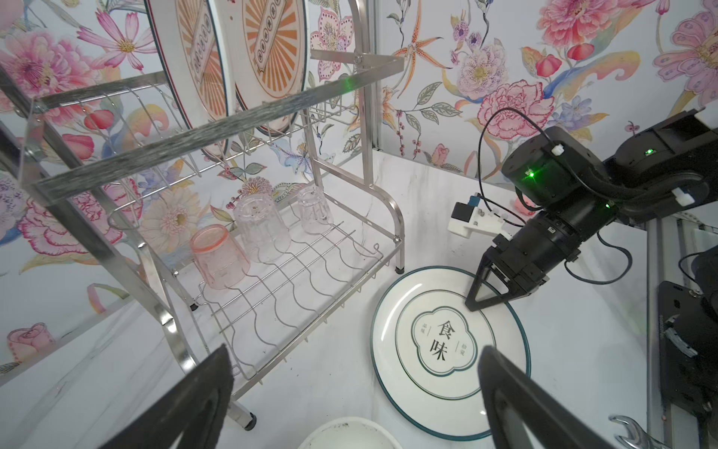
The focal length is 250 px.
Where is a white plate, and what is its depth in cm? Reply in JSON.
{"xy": [447, 350], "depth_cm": 36.2}
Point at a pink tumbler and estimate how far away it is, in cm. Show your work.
Pixel: (220, 256)
Endpoints: (203, 227), (235, 285)
Apparent size = √((235 − 203)² + (285 − 227)²) = 66 px
True size ≈ 10.3 cm
Distance from the camera = focal length × true size ÷ apparent size = 250 × 10.3 ÷ 66 = 39.0 cm
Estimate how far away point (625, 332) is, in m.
0.362
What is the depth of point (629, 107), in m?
0.490
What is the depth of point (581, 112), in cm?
53.8
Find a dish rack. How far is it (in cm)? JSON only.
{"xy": [399, 231], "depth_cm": 41.3}
